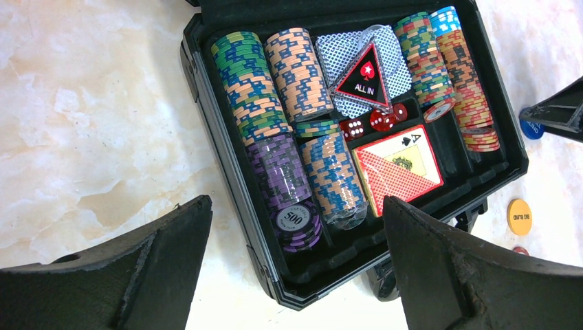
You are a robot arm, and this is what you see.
**Question:** distance from fingertips to the yellow button? A rough figure will do. Say it as you would aloud.
**Answer:** Thirty-eight centimetres.

**Question:** Tell me whether the black triangular plaque is left or right of the end effector.
**Answer:** Right.

**Question:** How far forward along the gripper's axis does the black triangular plaque sit relative to the gripper's fingertips? A rough figure will do. Say it as you would aloud.
**Answer:** Fourteen centimetres.

